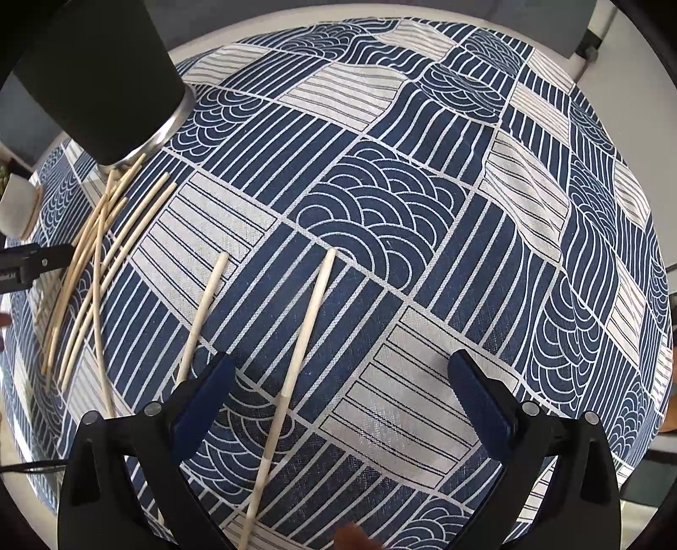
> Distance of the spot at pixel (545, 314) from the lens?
11.3 centimetres
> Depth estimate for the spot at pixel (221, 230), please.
12.9 centimetres
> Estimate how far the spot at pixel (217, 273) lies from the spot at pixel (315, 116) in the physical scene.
11.7 centimetres
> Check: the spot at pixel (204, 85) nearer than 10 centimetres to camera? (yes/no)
No
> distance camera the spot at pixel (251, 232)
12.8 centimetres
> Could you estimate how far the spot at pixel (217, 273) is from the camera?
12.1 centimetres
